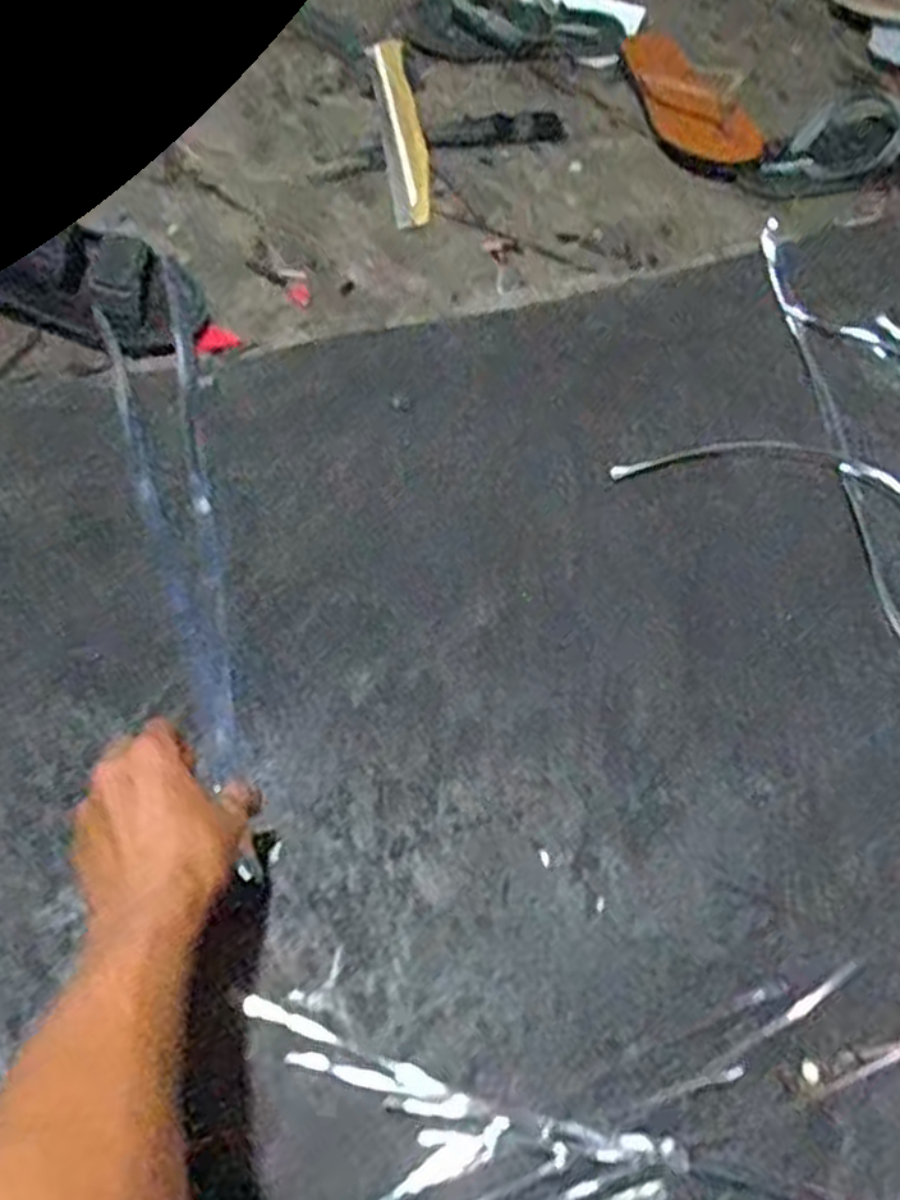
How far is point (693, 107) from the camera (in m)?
1.042
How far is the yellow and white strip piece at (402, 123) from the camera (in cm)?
104.4
